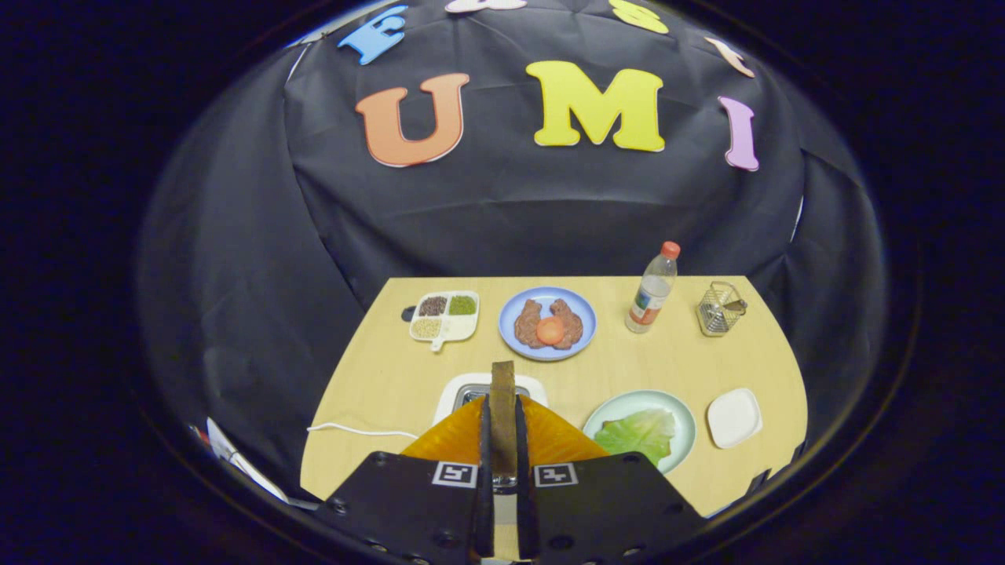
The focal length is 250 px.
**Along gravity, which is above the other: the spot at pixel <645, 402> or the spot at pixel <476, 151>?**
spot at pixel <476, 151>

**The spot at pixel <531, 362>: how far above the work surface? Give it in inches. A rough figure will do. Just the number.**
0

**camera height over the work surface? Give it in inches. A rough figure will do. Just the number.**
17

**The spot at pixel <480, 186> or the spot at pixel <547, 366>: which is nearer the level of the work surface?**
spot at pixel <547, 366>

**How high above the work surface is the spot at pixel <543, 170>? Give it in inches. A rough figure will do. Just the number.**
12

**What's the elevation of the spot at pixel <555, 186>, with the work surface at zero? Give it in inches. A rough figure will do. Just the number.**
10

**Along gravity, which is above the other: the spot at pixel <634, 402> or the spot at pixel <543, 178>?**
spot at pixel <543, 178>

